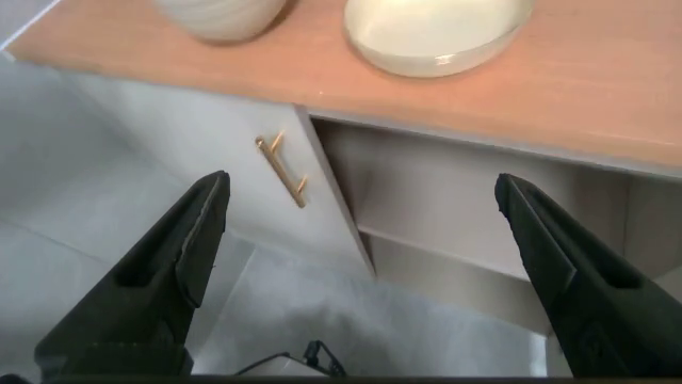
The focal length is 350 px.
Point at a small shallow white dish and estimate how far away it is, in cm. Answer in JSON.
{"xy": [422, 37], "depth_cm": 30.5}
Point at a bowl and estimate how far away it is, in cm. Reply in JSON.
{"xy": [221, 20], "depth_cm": 31.5}
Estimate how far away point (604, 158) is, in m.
0.24
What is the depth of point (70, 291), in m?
0.67
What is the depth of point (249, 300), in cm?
106.5
